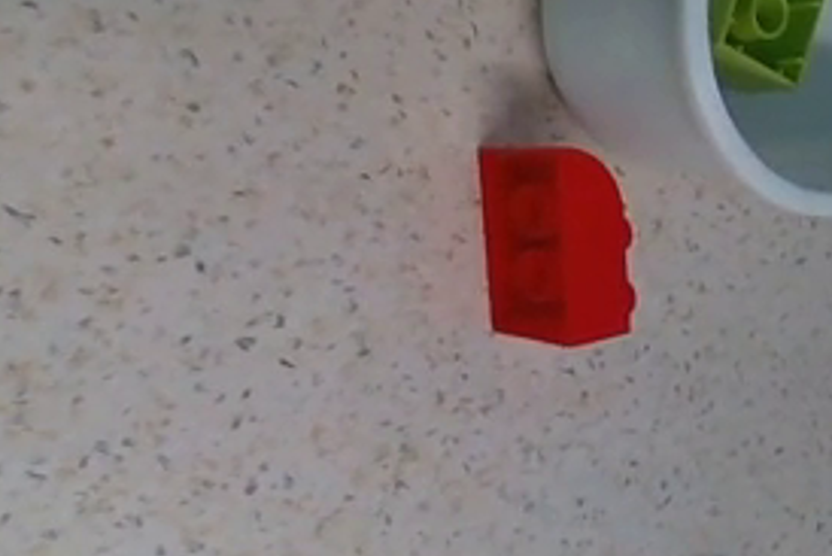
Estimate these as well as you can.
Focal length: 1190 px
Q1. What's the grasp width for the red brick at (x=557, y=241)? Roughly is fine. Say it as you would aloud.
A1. thirty-six millimetres

